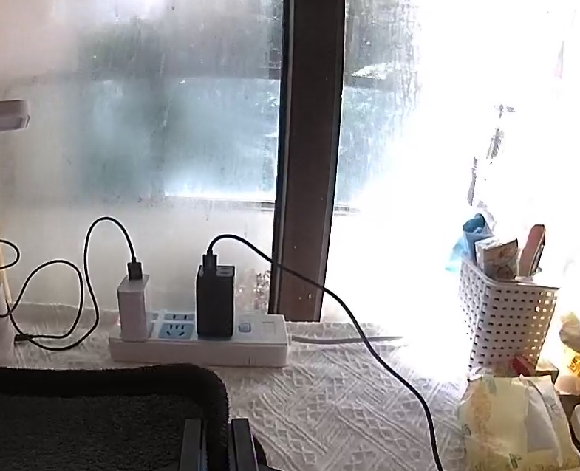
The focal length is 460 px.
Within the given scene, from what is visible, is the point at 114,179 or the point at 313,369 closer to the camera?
the point at 313,369

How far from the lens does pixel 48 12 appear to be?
538mm

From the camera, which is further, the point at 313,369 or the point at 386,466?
the point at 313,369

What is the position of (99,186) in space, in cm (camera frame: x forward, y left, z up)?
(62.9, 27.6, 7.9)

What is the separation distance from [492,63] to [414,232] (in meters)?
0.292

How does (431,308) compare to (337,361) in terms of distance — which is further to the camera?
(431,308)

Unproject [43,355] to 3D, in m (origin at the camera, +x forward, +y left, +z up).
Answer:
(0.435, 0.269, -0.127)

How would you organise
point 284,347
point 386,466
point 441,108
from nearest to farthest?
1. point 386,466
2. point 284,347
3. point 441,108

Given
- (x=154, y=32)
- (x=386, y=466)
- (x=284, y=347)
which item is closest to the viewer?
(x=386, y=466)

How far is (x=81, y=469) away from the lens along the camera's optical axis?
0.109m

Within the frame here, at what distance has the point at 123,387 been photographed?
0.438ft

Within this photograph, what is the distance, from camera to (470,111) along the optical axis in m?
0.623

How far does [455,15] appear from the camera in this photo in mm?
575

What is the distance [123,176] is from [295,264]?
279mm

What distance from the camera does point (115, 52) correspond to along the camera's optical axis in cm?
57.4

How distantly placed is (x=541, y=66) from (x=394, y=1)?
25.7cm

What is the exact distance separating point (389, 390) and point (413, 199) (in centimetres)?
30.9

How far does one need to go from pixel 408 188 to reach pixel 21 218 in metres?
0.589

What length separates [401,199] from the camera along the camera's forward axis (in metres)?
0.652

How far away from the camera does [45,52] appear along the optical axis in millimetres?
554

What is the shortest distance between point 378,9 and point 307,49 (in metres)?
0.122

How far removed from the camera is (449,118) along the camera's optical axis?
62.2cm

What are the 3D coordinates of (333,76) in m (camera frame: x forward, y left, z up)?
(0.570, -0.062, 0.208)
